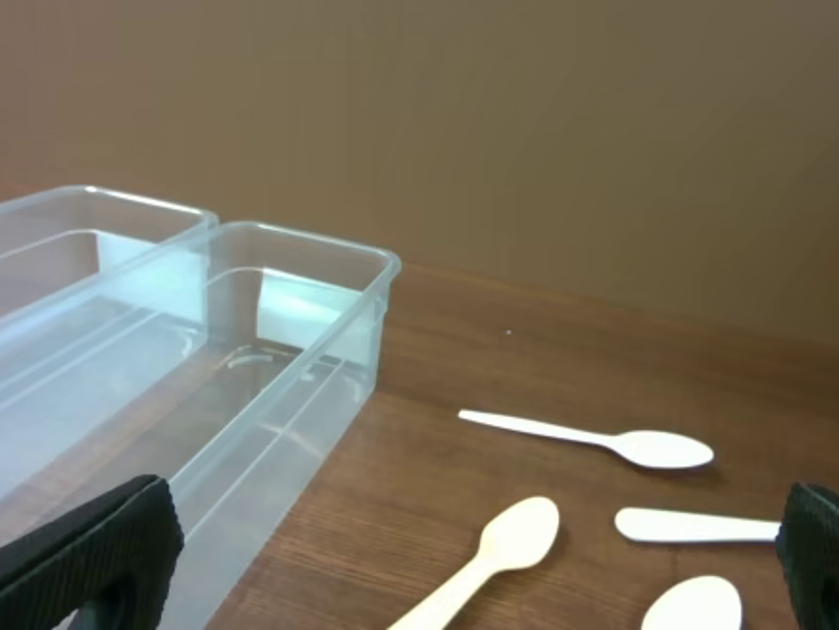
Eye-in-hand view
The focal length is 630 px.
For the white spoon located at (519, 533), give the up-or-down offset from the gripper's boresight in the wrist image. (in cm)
down by 19.0 cm
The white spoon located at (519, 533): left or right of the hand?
right
